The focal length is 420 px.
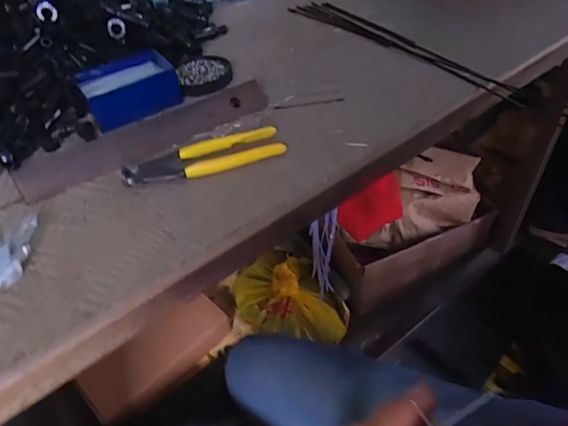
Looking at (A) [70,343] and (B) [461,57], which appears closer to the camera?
(A) [70,343]

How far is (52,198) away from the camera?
42.7cm

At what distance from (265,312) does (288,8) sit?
0.747 meters

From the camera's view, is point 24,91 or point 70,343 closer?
point 70,343

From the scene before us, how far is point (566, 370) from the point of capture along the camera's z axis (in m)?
1.068

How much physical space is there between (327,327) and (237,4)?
2.547 feet

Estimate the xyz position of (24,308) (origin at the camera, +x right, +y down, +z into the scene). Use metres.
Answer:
(-0.205, 0.076, 0.334)

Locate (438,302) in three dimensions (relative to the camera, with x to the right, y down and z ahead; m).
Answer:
(0.413, 0.240, 1.132)

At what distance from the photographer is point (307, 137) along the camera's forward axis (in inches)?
18.13

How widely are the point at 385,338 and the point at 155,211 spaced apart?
3.013 ft

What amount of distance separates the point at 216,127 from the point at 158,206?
0.450 feet

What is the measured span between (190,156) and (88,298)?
7.04 inches

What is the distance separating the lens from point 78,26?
1.954 feet

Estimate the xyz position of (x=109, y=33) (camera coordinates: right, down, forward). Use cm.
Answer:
(-24.9, -25.7, 60.3)

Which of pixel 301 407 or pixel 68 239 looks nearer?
pixel 68 239

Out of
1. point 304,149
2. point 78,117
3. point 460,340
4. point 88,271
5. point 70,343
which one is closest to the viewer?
point 70,343

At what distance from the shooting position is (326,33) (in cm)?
68.3

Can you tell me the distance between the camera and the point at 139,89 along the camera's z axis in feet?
1.669

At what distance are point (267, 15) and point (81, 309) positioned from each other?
62.9cm

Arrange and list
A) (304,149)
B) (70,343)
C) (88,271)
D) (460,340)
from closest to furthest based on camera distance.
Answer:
(70,343)
(88,271)
(304,149)
(460,340)

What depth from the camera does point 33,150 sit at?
481 millimetres

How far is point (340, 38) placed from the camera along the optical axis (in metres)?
0.668

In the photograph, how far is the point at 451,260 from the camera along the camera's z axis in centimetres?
114.0
